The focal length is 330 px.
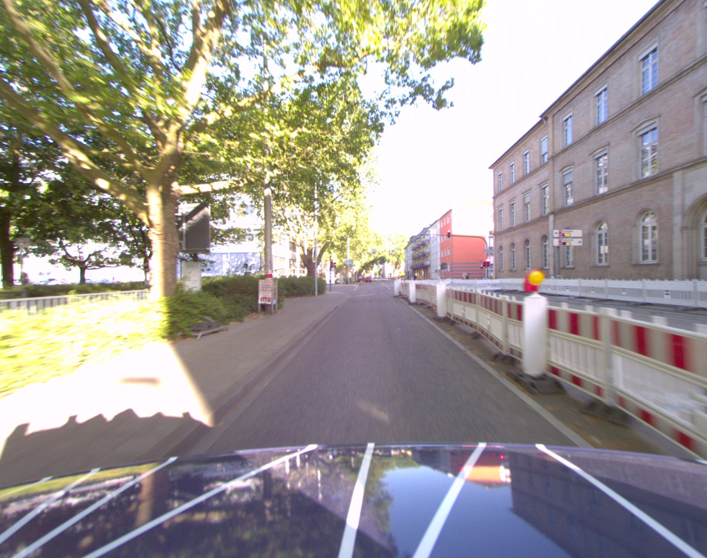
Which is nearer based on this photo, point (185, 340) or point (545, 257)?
point (185, 340)

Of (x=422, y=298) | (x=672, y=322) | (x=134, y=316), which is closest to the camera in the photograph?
(x=134, y=316)

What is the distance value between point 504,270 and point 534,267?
6.41 meters

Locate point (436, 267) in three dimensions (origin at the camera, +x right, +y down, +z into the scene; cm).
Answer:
(1732, -227, 6707)

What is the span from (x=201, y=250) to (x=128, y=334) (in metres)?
5.00

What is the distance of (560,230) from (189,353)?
976 inches

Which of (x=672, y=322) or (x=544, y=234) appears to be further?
(x=544, y=234)

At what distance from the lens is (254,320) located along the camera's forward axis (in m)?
11.5

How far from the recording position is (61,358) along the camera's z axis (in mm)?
5050

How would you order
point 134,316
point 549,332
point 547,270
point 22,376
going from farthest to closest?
1. point 547,270
2. point 134,316
3. point 22,376
4. point 549,332

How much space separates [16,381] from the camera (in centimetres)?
439

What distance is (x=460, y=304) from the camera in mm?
8637

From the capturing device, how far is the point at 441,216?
6034 centimetres

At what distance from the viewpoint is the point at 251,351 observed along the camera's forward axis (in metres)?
6.96

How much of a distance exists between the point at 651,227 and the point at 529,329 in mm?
17167

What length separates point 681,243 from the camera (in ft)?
44.4

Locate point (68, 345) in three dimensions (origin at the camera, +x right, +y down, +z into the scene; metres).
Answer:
(-4.18, 0.98, 5.11)

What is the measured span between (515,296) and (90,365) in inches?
948

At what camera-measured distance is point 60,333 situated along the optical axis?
16.5 ft

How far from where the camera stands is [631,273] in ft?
53.8

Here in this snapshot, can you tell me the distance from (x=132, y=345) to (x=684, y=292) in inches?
671

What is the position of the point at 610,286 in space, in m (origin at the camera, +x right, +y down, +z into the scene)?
(12.41, 0.38, 15.19)

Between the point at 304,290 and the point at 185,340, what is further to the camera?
the point at 304,290
